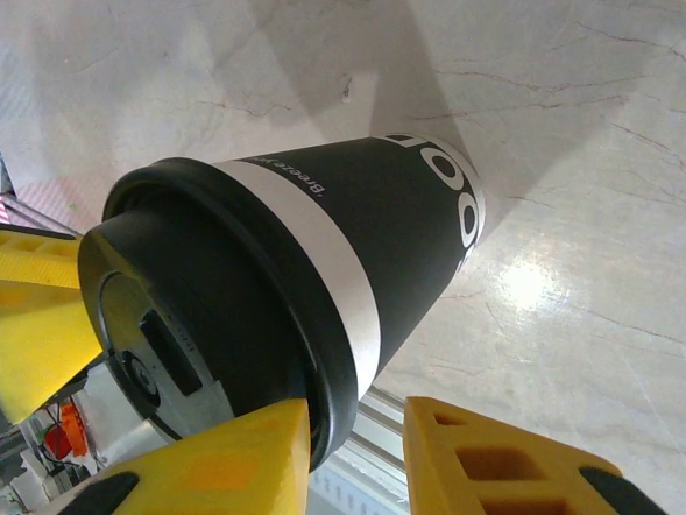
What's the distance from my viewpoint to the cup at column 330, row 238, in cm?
10.4 cm
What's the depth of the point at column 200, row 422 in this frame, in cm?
10.5 cm
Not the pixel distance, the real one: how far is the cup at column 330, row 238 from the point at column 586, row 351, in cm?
13.1 cm
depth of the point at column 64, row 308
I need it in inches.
5.3 in
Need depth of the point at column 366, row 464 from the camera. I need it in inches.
12.0 in
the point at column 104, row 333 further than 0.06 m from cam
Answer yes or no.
Yes
